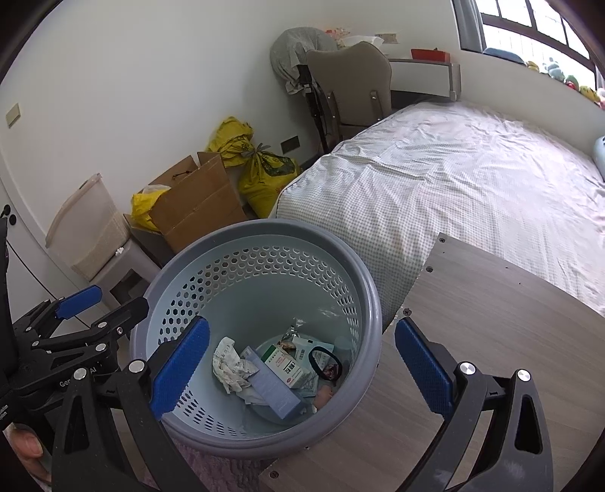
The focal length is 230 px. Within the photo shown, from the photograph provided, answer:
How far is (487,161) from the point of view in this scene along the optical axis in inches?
19.25

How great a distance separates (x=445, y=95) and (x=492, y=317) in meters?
1.258

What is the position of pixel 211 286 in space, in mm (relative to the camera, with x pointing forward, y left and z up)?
(319, 134, -48)

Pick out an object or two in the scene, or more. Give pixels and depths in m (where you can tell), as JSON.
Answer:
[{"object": "wood-grain board", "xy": [492, 322], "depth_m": 0.158}, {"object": "black hair tie", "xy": [325, 361]}, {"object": "grey waste basket", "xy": [265, 227], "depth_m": 0.290}, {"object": "green-and-white medicine box", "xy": [289, 365], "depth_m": 0.342}, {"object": "long pale-blue carton", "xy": [272, 390], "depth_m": 0.321}]

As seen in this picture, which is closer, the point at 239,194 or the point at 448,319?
the point at 448,319

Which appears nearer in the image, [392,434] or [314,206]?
[392,434]

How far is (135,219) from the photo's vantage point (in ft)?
2.391

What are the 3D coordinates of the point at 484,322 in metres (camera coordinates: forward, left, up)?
(0.161, -0.170, -0.065)

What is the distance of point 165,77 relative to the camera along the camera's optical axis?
754 mm

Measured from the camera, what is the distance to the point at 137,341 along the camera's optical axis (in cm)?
19.0

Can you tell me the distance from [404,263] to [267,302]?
0.778 ft

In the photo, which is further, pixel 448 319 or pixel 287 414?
pixel 287 414

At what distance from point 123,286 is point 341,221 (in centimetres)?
119.1

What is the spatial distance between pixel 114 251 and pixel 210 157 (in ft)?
2.022

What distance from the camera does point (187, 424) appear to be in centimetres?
13.8

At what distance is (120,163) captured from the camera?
79.9 cm

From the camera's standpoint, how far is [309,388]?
35.1 centimetres

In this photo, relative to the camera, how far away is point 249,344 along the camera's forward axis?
16.68 inches
